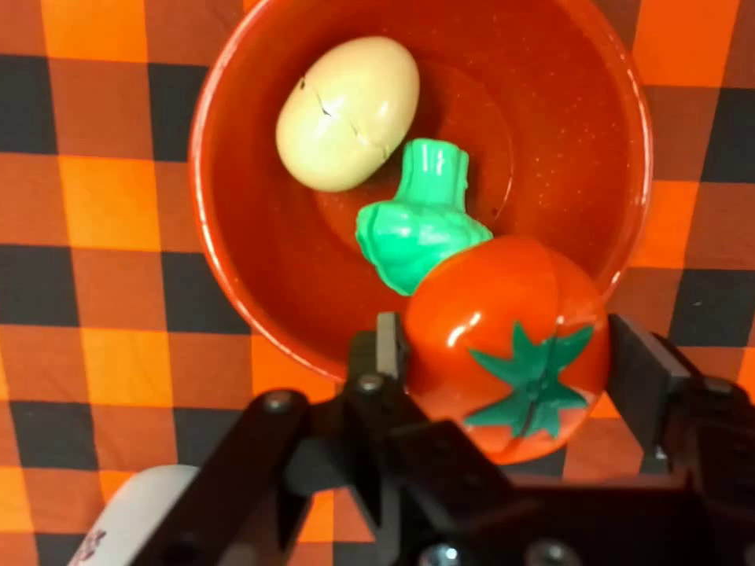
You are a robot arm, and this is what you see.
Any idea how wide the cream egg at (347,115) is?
approximately 43 mm
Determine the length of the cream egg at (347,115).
approximately 64 mm
